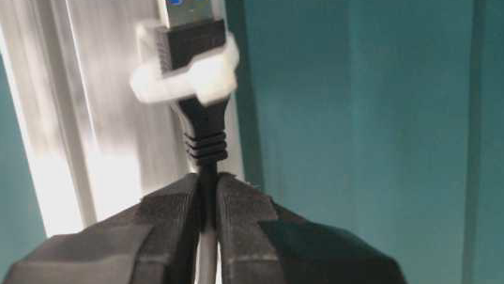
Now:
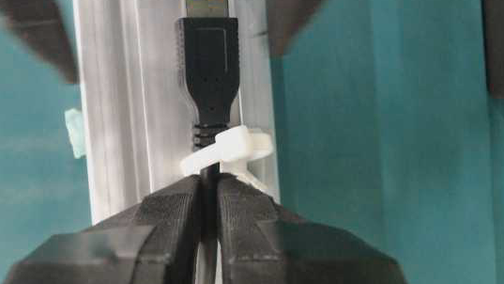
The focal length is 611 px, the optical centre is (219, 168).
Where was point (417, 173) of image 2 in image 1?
[389, 47]
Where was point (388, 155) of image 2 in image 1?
[358, 29]
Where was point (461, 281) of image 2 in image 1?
[430, 158]
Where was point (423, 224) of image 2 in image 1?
[394, 102]
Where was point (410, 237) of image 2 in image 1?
[379, 117]
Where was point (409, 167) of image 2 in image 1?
[381, 41]
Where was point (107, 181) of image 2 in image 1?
[34, 94]
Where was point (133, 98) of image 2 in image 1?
out of view
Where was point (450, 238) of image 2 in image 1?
[422, 115]
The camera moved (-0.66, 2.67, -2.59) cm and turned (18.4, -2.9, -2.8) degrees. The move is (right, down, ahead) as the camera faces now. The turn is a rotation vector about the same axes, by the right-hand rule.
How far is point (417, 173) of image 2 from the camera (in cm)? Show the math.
Match in image 1: (389, 47)
Lens distortion: small
Without the rotation = (389, 47) rotated by (-18.4, 2.9, 2.8) degrees = (422, 254)
Parallax in y = 254 − 173 = 81 px
Pixels from centre = 254 − 168 = 86 px
Depth = (focal length × move down − pixels from centre × move ahead) / parallax = (611 × 2.67 − 86 × (-2.59)) / 81 = (1631.37 − (-222.74)) / 81 = 1854.11 / 81 = 22.9 cm
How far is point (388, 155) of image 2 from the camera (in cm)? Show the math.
Match in image 1: (358, 29)
Lens distortion: small
Without the rotation = (358, 29) rotated by (-18.4, 2.9, 2.8) degrees = (390, 235)
Parallax in y = 235 − 155 = 80 px
Pixels from centre = 235 − 168 = 67 px
Depth = (focal length × move down − pixels from centre × move ahead) / parallax = (611 × 2.67 − 67 × (-2.59)) / 80 = (1631.37 − (-173.53)) / 80 = 1804.9 / 80 = 22.6 cm
